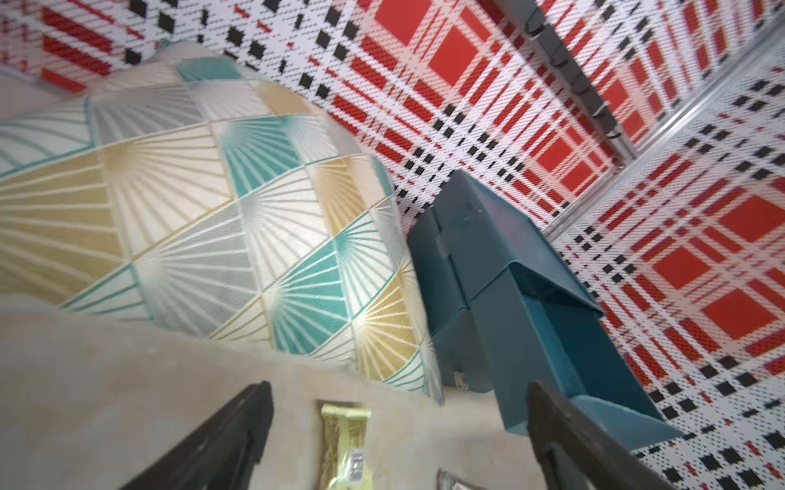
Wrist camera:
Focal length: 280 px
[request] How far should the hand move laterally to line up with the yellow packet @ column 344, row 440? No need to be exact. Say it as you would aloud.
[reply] Left forty-nine millimetres.
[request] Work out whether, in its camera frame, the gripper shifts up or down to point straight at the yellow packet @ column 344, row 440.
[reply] Down.
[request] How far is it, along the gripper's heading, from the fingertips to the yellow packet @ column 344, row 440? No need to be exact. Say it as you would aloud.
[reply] Ninety millimetres.
